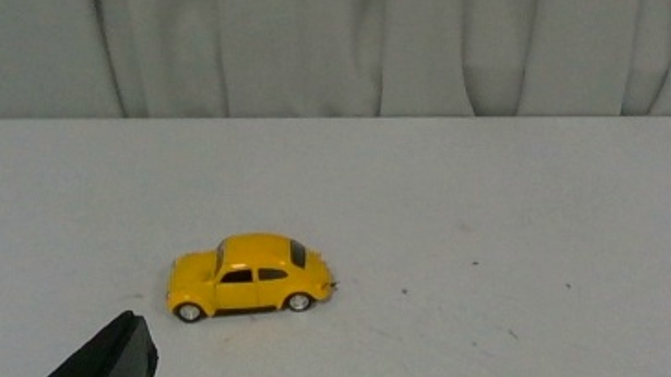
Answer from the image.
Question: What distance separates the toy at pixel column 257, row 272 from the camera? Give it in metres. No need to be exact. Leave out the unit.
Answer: 0.44

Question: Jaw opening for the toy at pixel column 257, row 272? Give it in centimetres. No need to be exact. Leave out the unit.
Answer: 5

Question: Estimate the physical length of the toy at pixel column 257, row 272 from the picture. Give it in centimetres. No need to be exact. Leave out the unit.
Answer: 10

